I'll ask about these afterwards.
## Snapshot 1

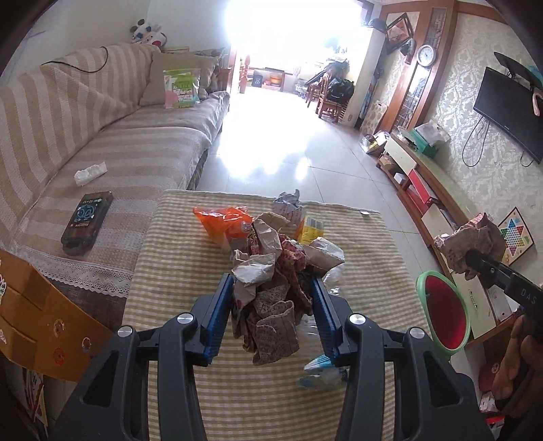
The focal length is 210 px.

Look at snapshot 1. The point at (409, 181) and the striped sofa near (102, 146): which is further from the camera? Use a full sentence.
Of the pair the point at (409, 181) and the striped sofa near (102, 146), the one farther out is the point at (409, 181).
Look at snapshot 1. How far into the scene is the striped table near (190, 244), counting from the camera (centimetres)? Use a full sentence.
By my estimate, the striped table near (190, 244) is 34 cm from the camera.
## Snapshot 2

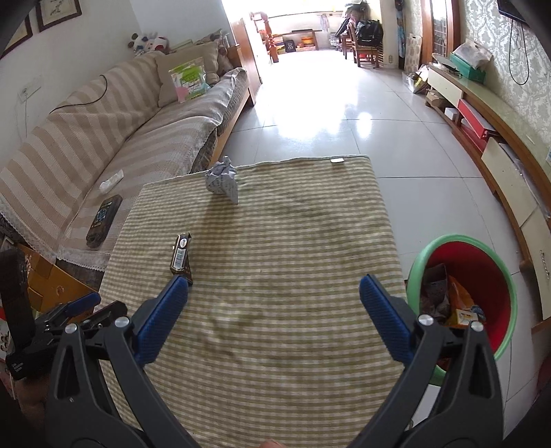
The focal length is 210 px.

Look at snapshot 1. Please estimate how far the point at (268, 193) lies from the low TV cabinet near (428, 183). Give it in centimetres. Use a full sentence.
A straight line from the point at (268, 193) to the low TV cabinet near (428, 183) would be 120 cm long.
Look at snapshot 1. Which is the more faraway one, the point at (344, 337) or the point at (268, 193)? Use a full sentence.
Looking at the point at (344, 337) and the point at (268, 193), the one further back is the point at (268, 193).
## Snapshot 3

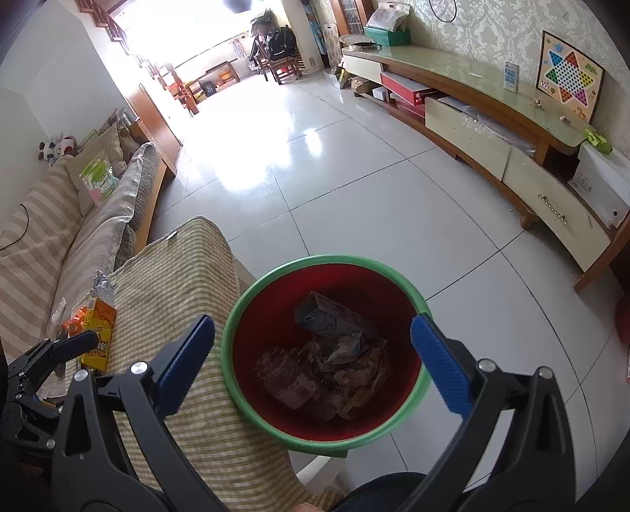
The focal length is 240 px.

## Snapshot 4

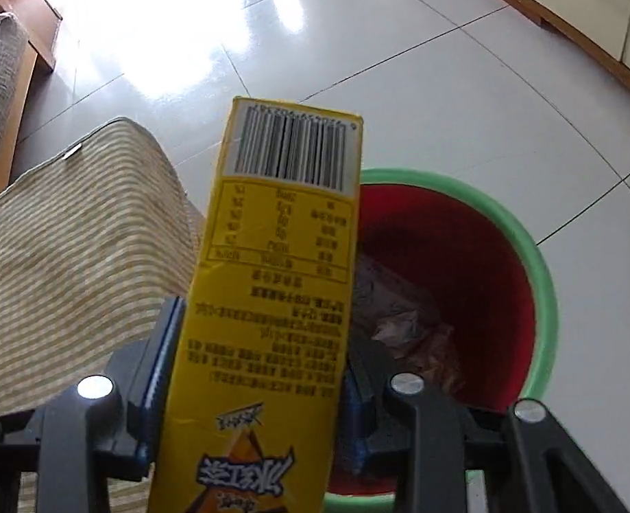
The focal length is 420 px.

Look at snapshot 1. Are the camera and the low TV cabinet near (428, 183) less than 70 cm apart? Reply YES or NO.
NO
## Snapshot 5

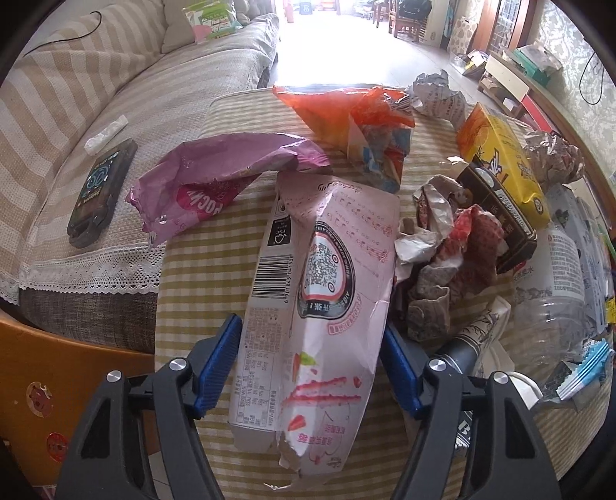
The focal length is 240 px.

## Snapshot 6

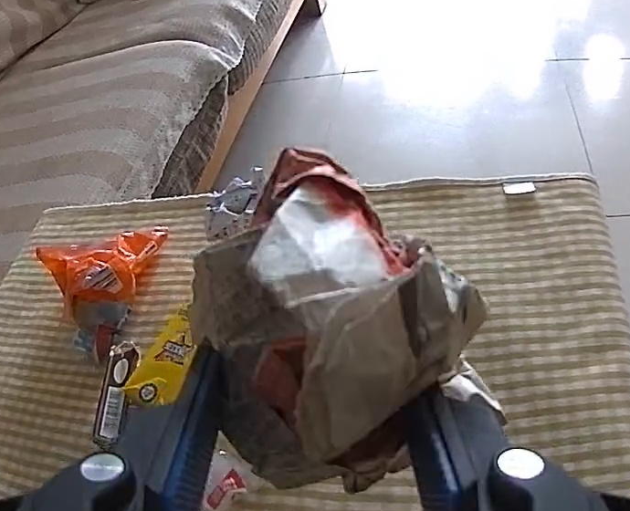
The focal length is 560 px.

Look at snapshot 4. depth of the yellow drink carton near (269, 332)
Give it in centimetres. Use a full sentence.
Along the camera's viewing axis, the yellow drink carton near (269, 332) is 9 cm out.
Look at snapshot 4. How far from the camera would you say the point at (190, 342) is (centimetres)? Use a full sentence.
The scene depth at the point at (190, 342) is 8 cm.
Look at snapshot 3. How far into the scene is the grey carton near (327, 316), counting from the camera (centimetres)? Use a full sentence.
From the lens, the grey carton near (327, 316) is about 35 cm away.
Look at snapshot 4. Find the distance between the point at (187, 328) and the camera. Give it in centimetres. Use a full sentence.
Seen from the camera, the point at (187, 328) lies at a depth of 9 cm.
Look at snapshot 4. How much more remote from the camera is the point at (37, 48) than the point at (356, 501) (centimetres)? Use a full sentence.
Compared with the point at (356, 501), the point at (37, 48) is farther from the lens by 120 cm.
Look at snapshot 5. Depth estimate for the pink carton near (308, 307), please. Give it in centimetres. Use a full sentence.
The scene depth at the pink carton near (308, 307) is 8 cm.
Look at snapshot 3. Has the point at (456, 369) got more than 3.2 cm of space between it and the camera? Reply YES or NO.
YES
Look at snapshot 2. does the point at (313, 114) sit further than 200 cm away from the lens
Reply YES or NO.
NO
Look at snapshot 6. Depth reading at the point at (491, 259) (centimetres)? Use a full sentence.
The distance from the camera to the point at (491, 259) comes out to 39 cm.
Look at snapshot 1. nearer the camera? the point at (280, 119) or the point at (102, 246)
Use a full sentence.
Of the point at (280, 119) and the point at (102, 246), the one in front from the camera's view is the point at (102, 246).
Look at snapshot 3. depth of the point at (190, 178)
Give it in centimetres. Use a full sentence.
By my estimate, the point at (190, 178) is 155 cm from the camera.
